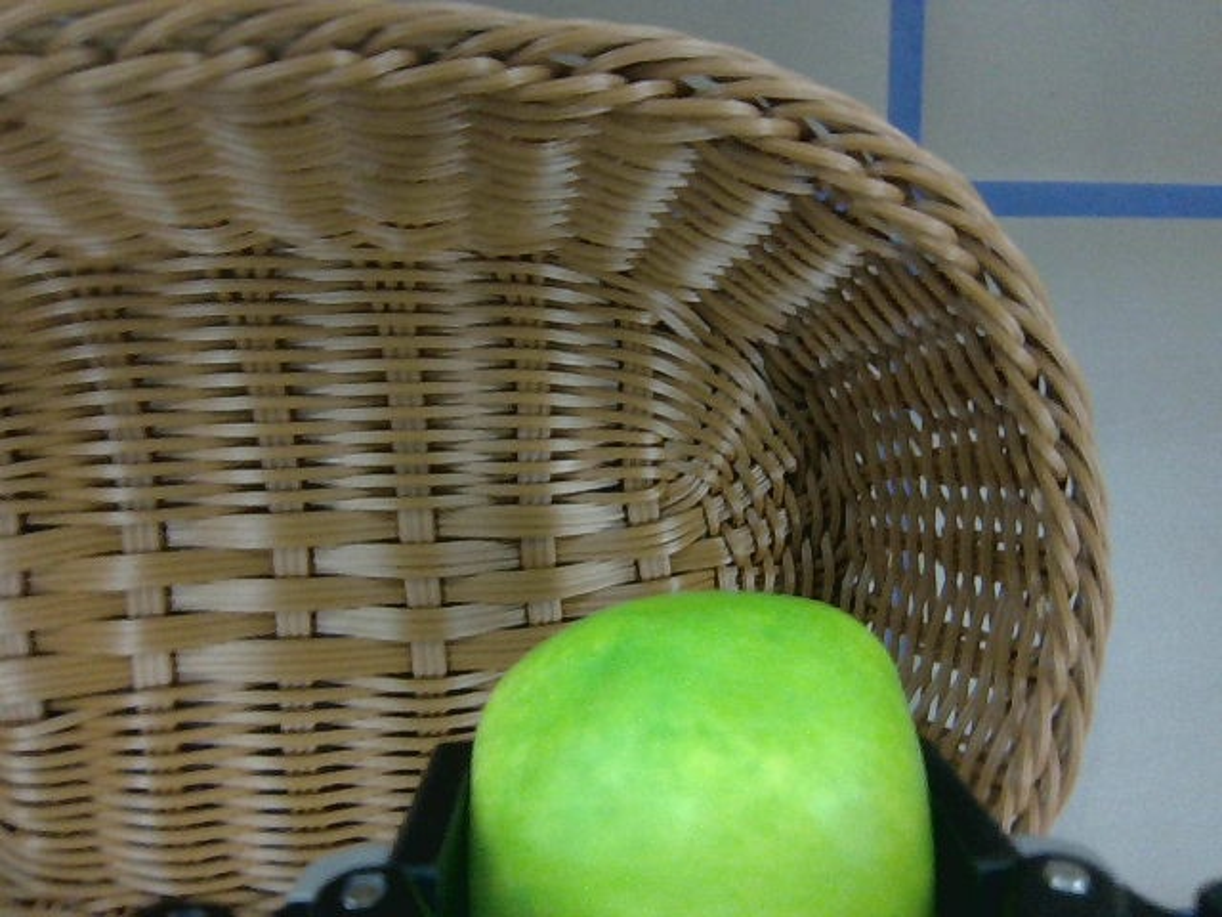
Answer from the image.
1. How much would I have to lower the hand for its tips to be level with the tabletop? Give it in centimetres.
About 11 cm.
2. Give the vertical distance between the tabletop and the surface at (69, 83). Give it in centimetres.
About 8 cm.
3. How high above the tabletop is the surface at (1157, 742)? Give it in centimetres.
About 0 cm.
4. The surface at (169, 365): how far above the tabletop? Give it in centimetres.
About 2 cm.
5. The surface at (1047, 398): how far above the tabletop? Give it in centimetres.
About 7 cm.
